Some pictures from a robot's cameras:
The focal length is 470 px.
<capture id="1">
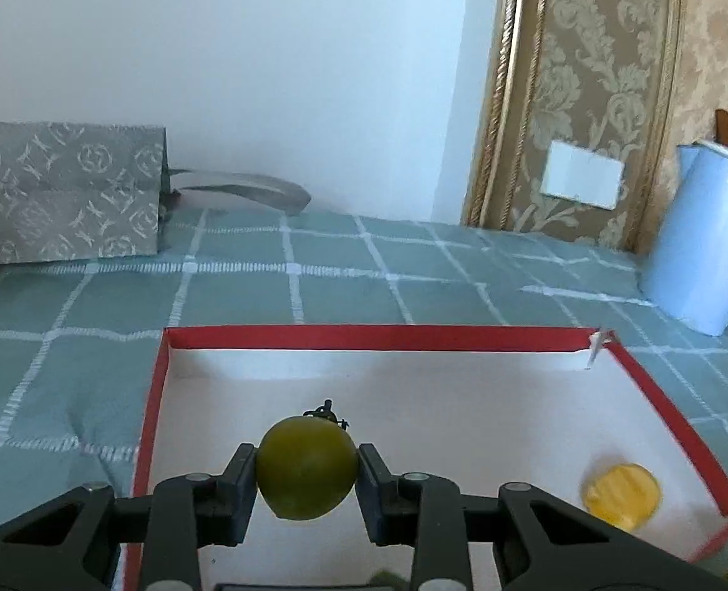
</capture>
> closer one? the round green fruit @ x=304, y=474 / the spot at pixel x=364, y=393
the round green fruit @ x=304, y=474
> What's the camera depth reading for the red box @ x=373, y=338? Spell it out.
twenty-nine centimetres
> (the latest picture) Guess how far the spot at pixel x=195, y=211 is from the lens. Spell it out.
fifty-two centimetres
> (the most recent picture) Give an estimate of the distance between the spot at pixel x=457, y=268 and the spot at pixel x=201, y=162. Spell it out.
forty-two centimetres
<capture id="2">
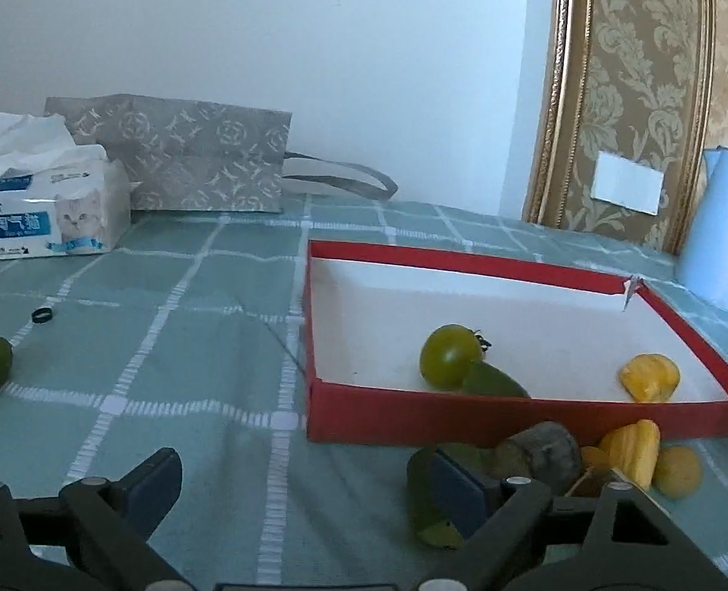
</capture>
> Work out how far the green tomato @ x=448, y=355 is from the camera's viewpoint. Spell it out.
twenty-four centimetres
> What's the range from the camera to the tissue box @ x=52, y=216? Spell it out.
thirty-four centimetres
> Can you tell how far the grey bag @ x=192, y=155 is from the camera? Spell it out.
forty-nine centimetres
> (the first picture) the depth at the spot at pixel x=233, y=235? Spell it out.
forty-seven centimetres
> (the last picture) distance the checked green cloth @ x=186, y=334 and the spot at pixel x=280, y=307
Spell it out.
eight centimetres
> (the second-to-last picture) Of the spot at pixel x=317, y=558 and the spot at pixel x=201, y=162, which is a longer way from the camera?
the spot at pixel x=201, y=162
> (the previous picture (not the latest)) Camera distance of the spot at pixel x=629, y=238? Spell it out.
eighty-one centimetres
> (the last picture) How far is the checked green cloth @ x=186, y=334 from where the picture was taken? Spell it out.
twenty-eight centimetres
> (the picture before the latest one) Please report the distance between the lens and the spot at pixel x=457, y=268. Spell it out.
fifty centimetres
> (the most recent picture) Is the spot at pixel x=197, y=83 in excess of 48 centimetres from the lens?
yes
